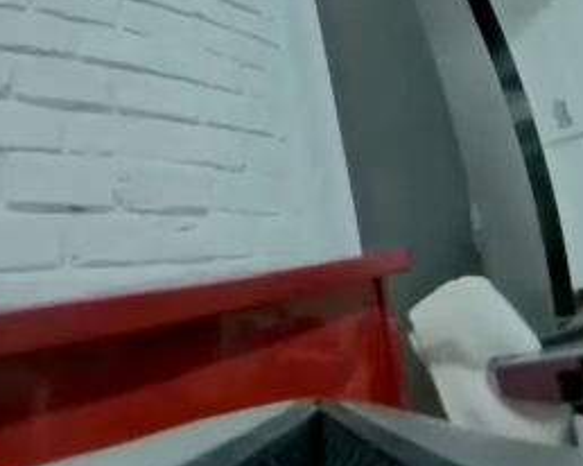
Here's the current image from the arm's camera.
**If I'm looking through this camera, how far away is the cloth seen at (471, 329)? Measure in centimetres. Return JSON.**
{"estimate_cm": 21.1}

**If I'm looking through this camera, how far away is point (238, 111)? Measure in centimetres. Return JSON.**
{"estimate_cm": 49.4}

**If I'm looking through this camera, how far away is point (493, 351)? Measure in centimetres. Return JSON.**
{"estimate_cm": 20.3}

